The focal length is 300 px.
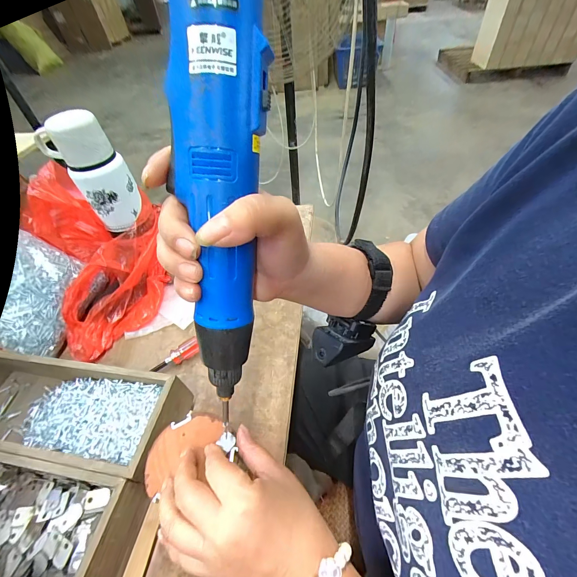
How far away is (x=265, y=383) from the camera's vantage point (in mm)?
392

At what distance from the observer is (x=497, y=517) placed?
0.404 feet

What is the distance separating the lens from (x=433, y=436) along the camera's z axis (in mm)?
156

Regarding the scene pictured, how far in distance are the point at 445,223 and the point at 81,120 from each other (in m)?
0.436

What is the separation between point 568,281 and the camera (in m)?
0.124

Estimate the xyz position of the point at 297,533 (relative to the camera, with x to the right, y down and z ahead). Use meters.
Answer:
(0.006, 0.158, 0.191)

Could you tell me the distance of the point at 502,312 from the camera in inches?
5.72

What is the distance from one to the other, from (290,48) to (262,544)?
3.659 ft

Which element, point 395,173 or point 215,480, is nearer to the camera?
point 215,480

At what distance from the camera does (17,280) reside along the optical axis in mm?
409

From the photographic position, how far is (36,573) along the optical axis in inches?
9.80

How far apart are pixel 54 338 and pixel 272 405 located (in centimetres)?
32.8

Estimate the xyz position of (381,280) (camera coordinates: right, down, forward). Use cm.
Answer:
(7.9, -0.7, 25.1)

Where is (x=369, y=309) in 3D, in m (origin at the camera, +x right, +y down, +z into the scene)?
(0.072, 0.018, 0.264)

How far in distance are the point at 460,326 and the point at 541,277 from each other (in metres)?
0.045

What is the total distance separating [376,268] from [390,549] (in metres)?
0.195

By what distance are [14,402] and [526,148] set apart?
0.580 m

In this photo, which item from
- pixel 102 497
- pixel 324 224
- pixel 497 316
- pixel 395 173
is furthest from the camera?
pixel 395 173

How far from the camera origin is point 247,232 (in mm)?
149

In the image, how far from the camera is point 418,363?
0.184 meters

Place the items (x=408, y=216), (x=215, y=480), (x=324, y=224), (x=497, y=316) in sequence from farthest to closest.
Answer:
(x=408, y=216)
(x=324, y=224)
(x=215, y=480)
(x=497, y=316)

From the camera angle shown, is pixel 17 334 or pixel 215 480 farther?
pixel 17 334

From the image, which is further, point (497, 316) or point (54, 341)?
point (54, 341)
